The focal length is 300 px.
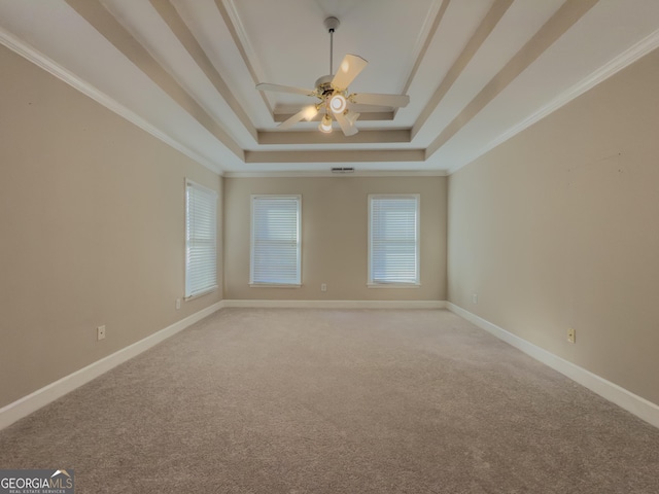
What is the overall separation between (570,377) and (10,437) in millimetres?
3960

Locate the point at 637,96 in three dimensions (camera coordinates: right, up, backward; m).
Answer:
(2.07, 1.01, -2.04)

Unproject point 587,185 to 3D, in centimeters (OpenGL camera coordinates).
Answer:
(209, 50, -246)

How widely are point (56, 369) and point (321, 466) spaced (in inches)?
82.4

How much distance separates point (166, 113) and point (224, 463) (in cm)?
304

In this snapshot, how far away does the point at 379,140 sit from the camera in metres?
4.39

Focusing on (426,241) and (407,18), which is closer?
(407,18)

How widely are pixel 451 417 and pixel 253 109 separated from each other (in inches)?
144

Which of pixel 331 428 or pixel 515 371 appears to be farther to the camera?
pixel 515 371

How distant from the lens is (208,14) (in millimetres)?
2113

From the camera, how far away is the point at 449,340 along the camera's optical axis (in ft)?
11.9

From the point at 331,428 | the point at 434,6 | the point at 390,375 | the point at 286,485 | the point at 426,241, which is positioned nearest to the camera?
the point at 286,485

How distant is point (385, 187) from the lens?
5.42m

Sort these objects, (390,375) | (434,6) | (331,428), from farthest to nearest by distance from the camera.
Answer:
(390,375) > (434,6) > (331,428)

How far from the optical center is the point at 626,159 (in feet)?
6.97

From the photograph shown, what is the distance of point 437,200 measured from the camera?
539 cm

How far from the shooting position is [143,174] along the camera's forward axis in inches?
128

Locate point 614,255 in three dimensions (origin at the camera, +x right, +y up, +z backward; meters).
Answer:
(2.08, -0.06, -2.22)

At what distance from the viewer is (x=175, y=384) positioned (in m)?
2.43

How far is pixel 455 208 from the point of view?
197 inches

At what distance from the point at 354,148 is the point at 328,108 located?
2.30 metres

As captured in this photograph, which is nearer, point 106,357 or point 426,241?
point 106,357

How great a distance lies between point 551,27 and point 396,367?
110 inches
